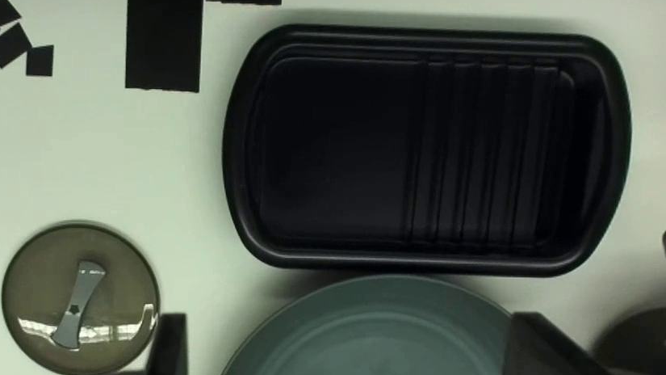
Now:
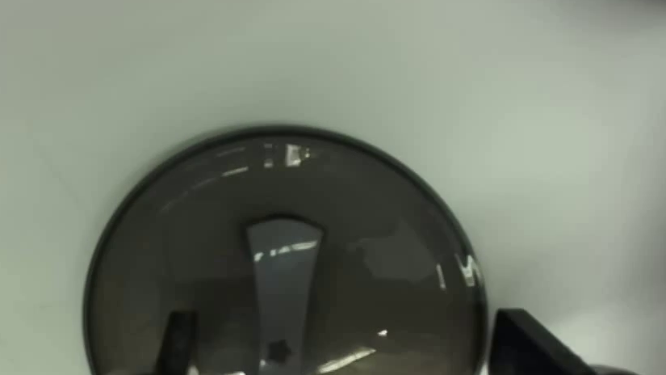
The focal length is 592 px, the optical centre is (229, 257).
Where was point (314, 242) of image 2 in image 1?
[105, 272]
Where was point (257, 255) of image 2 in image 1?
[82, 271]
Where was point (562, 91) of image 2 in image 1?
[209, 249]
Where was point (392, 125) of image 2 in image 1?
[148, 239]
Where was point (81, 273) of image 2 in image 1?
[13, 252]
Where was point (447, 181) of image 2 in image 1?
[162, 266]
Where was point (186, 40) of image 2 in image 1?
[83, 182]
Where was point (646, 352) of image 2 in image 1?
[216, 352]
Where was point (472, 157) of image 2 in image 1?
[173, 260]
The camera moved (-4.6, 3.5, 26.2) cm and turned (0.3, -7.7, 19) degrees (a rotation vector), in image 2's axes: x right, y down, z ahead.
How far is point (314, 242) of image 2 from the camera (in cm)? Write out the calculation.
Same point in image 1: (105, 272)
Lens distortion: small
With the camera's turn undone = (105, 272) rotated by (-0.3, 7.7, -19) degrees = (197, 301)
Disparity in x = 197 - 314 = -117 px
Pixels from centre = 197 - 229 = -32 px
Depth = (focal length * move right - pixels from centre * move ahead) / disparity = (592 * (-4.6) - (-32) * 26.2) / (-117) = (-2723.2 - (-838.4)) / (-117) = -1884.8 / (-117) = 16.1 cm
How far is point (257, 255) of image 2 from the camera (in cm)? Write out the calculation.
Same point in image 1: (82, 271)
Lens distortion: small
With the camera's turn undone = (82, 271) rotated by (-0.3, 7.7, -19) degrees = (175, 307)
Disparity in x = 175 - 257 = -82 px
Pixels from centre = 175 - 229 = -54 px
Depth = (focal length * move right - pixels from centre * move ahead) / disparity = (592 * (-4.6) - (-54) * 26.2) / (-82) = (-2723.2 - (-1414.8)) / (-82) = -1308.4 / (-82) = 16.0 cm
